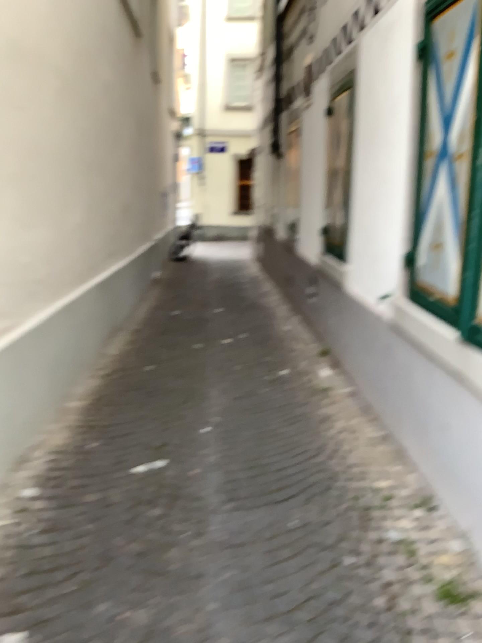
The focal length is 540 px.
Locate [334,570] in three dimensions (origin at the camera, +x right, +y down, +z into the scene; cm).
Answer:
(37, 100, 217)

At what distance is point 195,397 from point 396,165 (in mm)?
2145

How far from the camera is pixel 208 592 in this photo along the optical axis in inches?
81.1

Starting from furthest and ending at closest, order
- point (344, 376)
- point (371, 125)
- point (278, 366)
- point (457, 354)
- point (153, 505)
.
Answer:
point (278, 366), point (344, 376), point (371, 125), point (153, 505), point (457, 354)

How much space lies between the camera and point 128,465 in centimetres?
299

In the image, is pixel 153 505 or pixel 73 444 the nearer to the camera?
pixel 153 505

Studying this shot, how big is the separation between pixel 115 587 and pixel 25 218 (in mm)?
1958

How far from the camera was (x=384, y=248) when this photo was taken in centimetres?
332

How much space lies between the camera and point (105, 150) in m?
4.97

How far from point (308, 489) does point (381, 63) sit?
8.57 ft

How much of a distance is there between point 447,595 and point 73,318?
2.98 metres

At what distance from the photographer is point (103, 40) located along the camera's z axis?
15.6 feet

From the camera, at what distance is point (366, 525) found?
8.05 ft

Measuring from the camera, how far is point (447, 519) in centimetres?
240

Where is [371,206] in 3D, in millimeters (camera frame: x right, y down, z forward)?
(870, -763, 3645)

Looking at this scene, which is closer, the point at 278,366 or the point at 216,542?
the point at 216,542

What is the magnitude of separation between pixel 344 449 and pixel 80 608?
1.75 metres

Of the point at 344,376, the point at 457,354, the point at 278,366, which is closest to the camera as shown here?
the point at 457,354

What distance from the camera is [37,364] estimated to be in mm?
3219

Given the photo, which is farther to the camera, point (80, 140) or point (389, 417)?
point (80, 140)

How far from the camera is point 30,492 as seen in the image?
2.62m

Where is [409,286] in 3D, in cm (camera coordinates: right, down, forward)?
(89, -18, 288)

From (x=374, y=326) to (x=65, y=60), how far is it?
9.00ft
